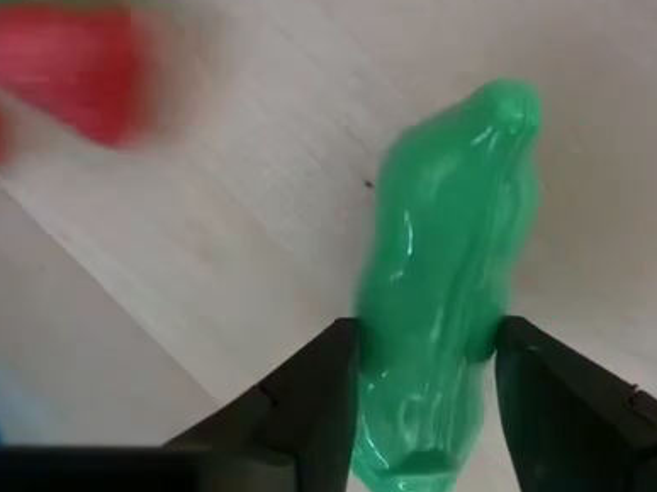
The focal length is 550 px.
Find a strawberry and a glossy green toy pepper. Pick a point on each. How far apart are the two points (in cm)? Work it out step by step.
Strawberry: pixel (63, 48), depth: about 11.3 cm
Glossy green toy pepper: pixel (455, 209), depth: about 8.7 cm
Gap in the image plane: about 8.5 cm
Depth gap = 11.3 - 8.7 = 2.6 cm
Total distance = sqrt(gap in the image plane^2 + depth gap^2) = sqrt(8.5^2 + 2.6^2) = 8.9 cm
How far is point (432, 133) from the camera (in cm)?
8.7
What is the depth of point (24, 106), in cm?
13.4
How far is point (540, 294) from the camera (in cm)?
11.5
